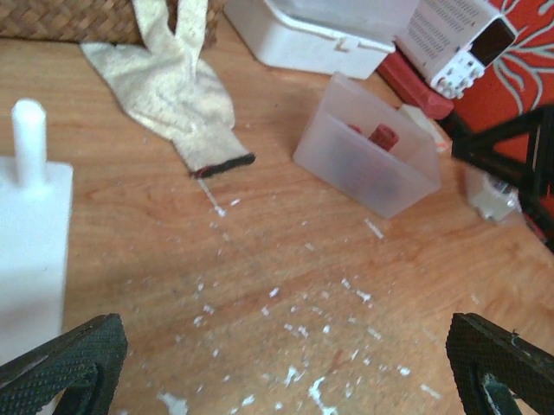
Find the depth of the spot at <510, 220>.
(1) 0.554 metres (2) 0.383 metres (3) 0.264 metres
(1)
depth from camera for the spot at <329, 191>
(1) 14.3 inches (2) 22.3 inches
(1)
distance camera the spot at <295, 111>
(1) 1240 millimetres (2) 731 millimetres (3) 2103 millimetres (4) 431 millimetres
(4)
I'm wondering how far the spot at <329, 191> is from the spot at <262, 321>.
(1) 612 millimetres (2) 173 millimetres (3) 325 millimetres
(2)
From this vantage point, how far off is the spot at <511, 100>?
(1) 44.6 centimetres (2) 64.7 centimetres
(2)
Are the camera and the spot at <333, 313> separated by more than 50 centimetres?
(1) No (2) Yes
(1)
